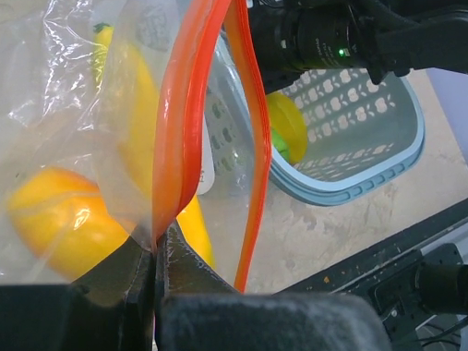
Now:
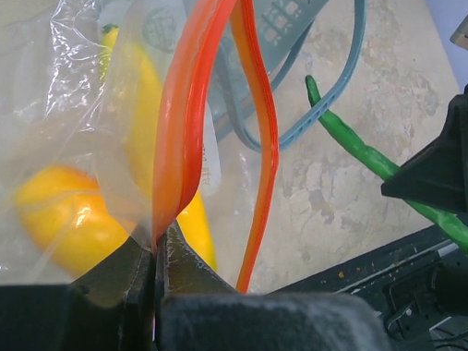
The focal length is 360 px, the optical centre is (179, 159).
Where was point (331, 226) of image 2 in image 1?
[314, 232]
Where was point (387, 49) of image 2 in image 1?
hidden
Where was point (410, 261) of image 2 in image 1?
[394, 262]
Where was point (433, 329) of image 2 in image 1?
[419, 328]
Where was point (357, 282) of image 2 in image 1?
[343, 286]
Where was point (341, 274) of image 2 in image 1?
[326, 279]
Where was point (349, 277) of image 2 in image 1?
[334, 282]
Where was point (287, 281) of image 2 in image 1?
[272, 290]
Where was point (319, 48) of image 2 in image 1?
hidden
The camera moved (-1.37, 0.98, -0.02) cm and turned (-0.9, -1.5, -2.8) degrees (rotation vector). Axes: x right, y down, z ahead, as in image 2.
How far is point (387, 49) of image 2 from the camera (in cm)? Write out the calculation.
In image 1: hidden, so can't triangulate
Estimated depth: about 59.1 cm
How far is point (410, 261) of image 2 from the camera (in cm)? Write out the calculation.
In image 1: (394, 262)
Lens distortion: small
Corrected for the turn = (394, 262) rotated by (0.9, 1.5, 2.8) degrees = (401, 268)
Shift in x = 401 - 410 = -9 px, too small to triangulate
Estimated depth: about 49.8 cm
